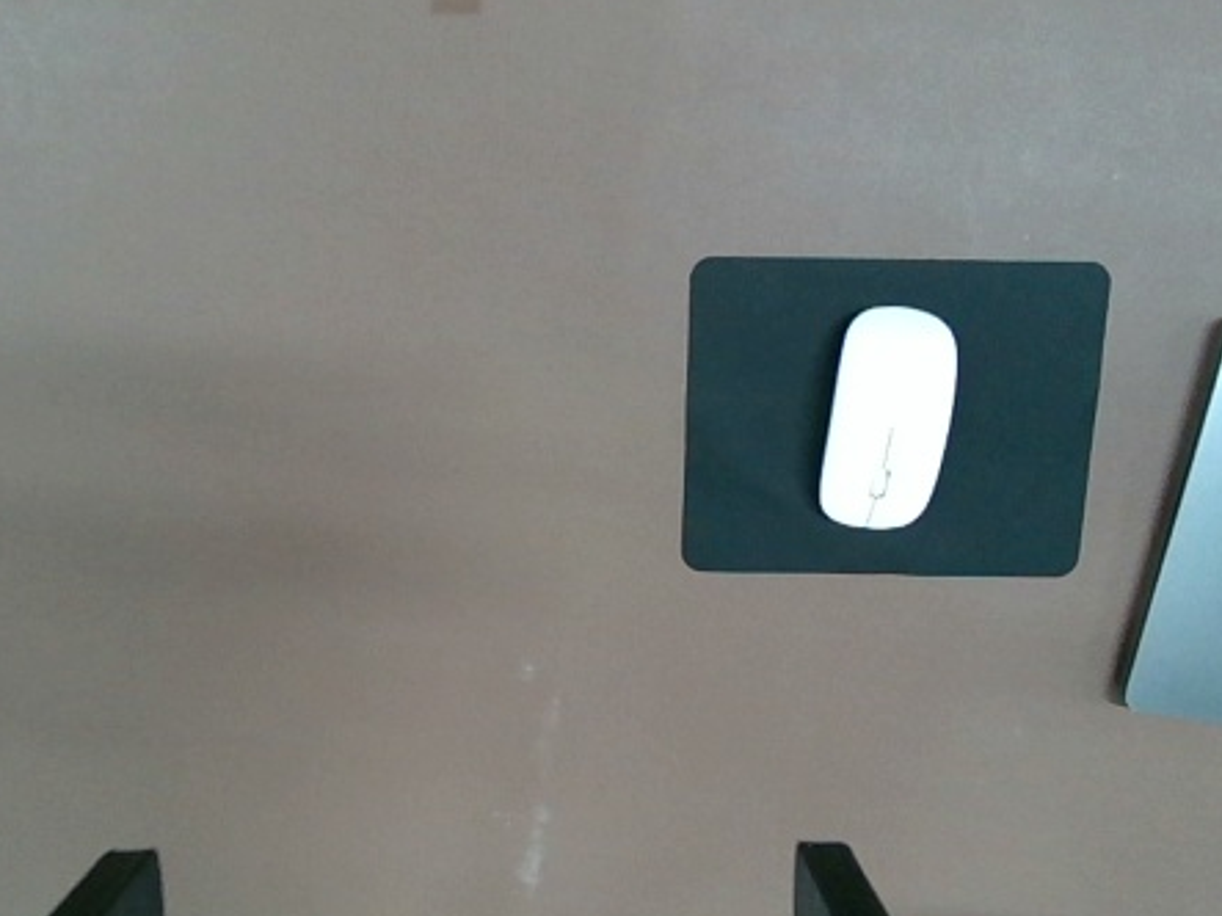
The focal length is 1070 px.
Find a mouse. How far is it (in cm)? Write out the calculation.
Pixel: (889, 420)
Endpoints: (871, 528), (908, 307)
Span in the image = sqrt((908 - 871)**2 + (528 - 307)**2) = 224 px
Physical span ~ 11.3 cm
Depth = focal length * physical span / span in the image = 1070 * 11.3 / 224 = 54.0 cm
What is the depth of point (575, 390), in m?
0.550
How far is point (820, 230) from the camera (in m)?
0.529
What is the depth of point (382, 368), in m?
0.551
